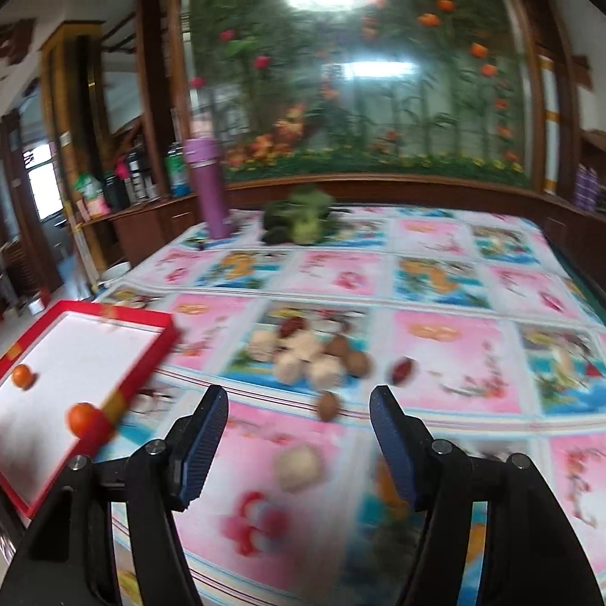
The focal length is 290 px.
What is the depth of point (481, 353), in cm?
23.4
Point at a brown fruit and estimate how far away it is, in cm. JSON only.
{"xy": [326, 404], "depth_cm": 19.5}
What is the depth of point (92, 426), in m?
0.178
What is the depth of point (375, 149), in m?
1.164
